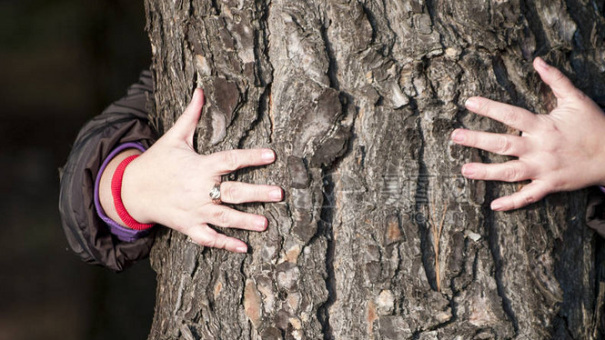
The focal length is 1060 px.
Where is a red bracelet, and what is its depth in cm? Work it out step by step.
Location: (118, 197)
Opposite edges: (117, 165), (132, 229)
Apparent size = sqrt((132 - 117)**2 + (229 - 165)**2) = 66 px
Real size ~ 6.8 cm
Distance = focal length * real size / apparent size = 1060 * 6.8 / 66 = 109.2 cm
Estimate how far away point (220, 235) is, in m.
1.026
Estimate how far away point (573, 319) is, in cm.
105.9
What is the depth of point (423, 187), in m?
1.008
